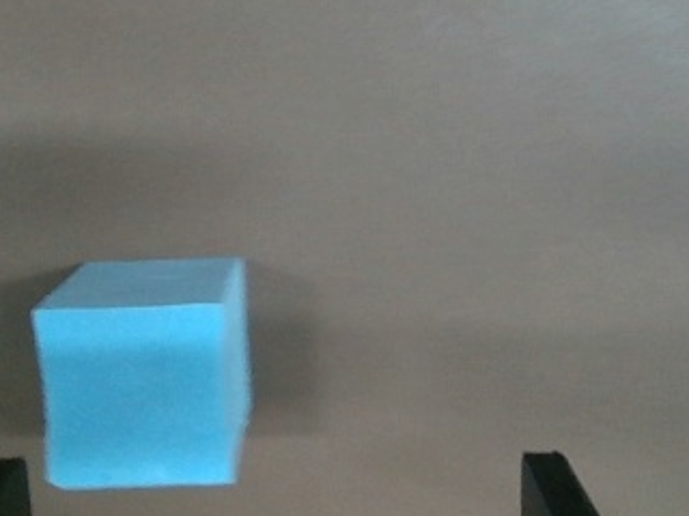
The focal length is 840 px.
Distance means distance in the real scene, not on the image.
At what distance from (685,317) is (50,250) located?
239 millimetres

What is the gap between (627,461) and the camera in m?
0.335

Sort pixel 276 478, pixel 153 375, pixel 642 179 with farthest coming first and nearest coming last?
pixel 276 478, pixel 642 179, pixel 153 375

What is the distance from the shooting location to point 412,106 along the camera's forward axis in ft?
0.974

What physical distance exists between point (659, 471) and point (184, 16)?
0.251 meters

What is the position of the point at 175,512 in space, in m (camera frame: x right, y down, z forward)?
(-0.066, 0.098, 0.334)

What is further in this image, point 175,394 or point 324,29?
point 324,29

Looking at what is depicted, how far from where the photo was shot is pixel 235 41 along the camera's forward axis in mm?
289

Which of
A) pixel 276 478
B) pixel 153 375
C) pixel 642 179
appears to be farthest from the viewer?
pixel 276 478

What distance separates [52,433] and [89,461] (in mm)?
13

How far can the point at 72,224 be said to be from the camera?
0.991 feet

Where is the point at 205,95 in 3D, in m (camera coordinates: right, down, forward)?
(-0.050, -0.058, 0.293)

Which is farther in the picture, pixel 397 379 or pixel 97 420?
pixel 397 379

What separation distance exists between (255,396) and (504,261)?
107 mm

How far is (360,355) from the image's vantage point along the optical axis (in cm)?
32.0

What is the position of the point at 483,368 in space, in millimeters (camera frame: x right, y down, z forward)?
(53, 41, 323)

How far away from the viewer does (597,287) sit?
31.7cm

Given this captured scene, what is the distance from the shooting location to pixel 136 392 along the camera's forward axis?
23.7 centimetres

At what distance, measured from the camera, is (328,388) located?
0.323m

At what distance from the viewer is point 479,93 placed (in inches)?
11.67

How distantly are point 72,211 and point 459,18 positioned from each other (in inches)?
6.14

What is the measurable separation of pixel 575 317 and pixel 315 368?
10.0cm
